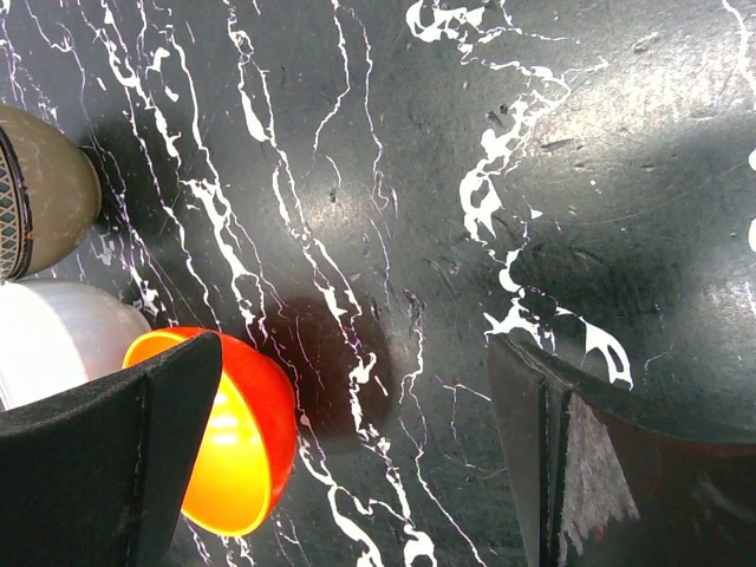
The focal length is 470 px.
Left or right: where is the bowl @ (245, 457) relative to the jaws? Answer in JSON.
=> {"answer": "left"}
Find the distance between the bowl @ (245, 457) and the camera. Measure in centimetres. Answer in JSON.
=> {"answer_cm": 27}
